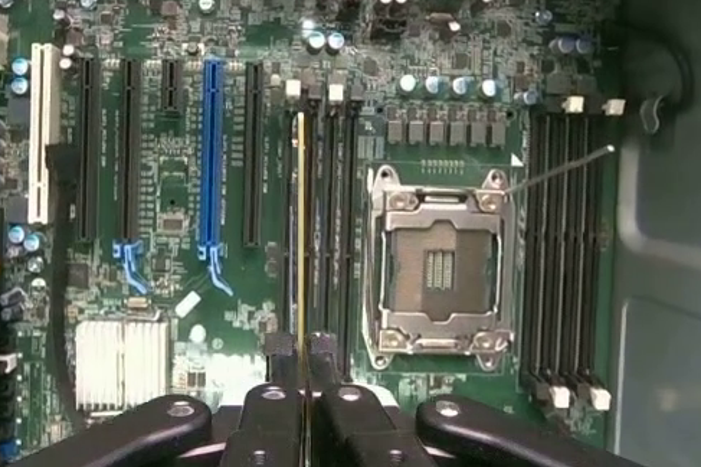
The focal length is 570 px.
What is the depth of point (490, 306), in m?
0.288
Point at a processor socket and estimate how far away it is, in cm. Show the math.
Pixel: (439, 244)
Opposite edges: (437, 353), (439, 187)
Apparent span = √((439 − 437)² + (353 − 187)²) = 166 px
Physical span ≈ 8.4 cm
Distance from the camera = focal length × physical span / apparent span = 570 × 8.4 / 166 = 28.8 cm
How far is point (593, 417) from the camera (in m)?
0.293
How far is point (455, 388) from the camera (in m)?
0.292
